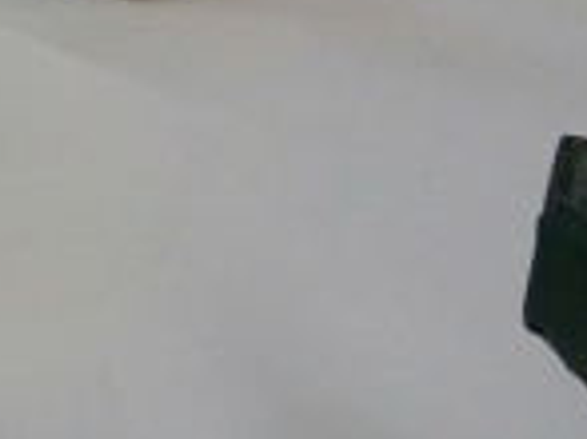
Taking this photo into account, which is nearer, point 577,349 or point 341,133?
point 577,349

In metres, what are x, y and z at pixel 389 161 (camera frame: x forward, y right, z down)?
(0.277, 0.027, -0.018)

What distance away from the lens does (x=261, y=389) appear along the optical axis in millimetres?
203

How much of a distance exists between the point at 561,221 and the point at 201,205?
160 mm

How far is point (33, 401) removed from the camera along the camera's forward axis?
0.19 metres

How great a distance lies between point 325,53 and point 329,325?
13.6cm

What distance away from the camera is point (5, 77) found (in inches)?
11.47

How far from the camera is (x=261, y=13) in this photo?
0.35m

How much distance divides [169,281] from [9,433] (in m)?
0.06

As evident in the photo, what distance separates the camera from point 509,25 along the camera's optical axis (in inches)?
14.03

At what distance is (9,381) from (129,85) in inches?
5.20

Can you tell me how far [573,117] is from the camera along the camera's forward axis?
30.8 centimetres

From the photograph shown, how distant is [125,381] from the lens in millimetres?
198

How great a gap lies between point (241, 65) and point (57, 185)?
0.09 m

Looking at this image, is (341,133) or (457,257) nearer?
(457,257)

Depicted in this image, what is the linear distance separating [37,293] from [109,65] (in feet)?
0.38

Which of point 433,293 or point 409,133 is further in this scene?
point 409,133

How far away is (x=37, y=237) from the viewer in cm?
23.0

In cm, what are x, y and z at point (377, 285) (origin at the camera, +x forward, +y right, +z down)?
(23.4, 2.0, 1.6)

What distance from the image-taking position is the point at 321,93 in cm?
30.5

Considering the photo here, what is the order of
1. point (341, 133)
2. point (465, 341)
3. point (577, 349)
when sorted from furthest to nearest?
point (341, 133)
point (465, 341)
point (577, 349)

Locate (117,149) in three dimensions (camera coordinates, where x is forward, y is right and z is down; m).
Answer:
(0.266, -0.054, -0.021)

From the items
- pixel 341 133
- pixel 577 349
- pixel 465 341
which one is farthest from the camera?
pixel 341 133
